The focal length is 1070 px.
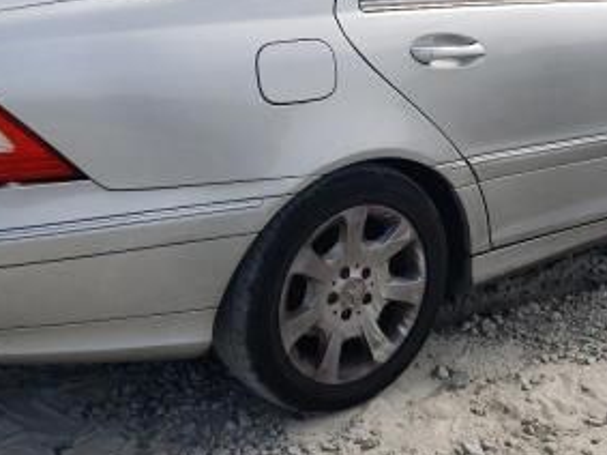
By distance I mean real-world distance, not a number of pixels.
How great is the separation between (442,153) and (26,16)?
3.55 feet

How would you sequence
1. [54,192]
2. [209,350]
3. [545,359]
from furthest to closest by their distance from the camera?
1. [545,359]
2. [209,350]
3. [54,192]

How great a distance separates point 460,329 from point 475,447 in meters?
0.67

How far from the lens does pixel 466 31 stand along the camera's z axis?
9.00 ft

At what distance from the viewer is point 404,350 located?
2898 mm

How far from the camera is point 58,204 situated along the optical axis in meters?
2.28

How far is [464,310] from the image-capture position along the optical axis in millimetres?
3444

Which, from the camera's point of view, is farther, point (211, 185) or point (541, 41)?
point (541, 41)

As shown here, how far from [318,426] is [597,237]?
1.08m

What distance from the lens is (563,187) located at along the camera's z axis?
306 cm

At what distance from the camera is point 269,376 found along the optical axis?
2.66 meters

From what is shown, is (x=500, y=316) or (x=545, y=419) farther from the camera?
(x=500, y=316)

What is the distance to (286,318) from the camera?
8.70ft

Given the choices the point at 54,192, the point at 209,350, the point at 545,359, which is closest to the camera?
the point at 54,192

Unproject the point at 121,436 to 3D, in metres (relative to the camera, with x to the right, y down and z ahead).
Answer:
(-0.46, 0.52, 2.80)

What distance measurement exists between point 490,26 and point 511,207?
0.51 meters

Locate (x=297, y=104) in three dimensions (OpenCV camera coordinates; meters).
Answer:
(-0.01, -0.28, 2.46)

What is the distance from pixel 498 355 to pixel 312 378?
0.71 metres

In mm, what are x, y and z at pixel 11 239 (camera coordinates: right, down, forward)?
(-593, 21, 2243)

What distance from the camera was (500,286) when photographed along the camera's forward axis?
359cm

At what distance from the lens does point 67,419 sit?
2.87 meters

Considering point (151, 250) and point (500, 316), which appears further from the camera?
point (500, 316)

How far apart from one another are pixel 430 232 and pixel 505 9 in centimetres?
64
